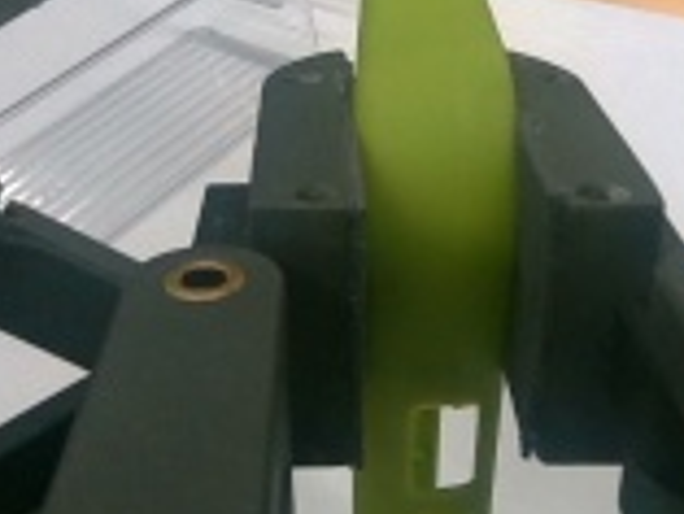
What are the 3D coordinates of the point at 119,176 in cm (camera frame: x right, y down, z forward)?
(-9.5, -3.5, 40.2)

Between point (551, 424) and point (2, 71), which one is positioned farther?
point (2, 71)

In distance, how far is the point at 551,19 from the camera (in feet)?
1.40

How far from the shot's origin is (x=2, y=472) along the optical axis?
0.07 m

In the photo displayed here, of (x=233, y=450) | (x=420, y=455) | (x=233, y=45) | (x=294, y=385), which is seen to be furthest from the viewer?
(x=233, y=45)

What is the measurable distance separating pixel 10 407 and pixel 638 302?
28.1 centimetres

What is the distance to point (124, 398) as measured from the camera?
0.06 meters

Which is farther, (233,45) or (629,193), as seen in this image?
(233,45)

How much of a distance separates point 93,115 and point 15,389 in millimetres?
161

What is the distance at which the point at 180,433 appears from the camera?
0.202 ft

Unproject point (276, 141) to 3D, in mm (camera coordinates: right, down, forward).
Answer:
(-6, -11, 92)

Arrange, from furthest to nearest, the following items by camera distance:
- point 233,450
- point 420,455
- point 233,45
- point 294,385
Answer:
point 233,45, point 420,455, point 294,385, point 233,450

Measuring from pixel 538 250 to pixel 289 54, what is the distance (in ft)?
1.20

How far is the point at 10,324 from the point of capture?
188 mm

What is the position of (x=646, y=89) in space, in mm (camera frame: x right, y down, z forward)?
(122, -67, 373)

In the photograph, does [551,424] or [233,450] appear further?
[551,424]

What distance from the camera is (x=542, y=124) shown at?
0.304ft

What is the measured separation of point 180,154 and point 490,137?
327mm

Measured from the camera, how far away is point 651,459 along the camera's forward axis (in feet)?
0.27

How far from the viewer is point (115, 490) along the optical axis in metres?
0.06

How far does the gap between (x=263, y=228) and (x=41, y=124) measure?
39.4 cm

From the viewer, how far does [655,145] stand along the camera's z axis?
0.35m
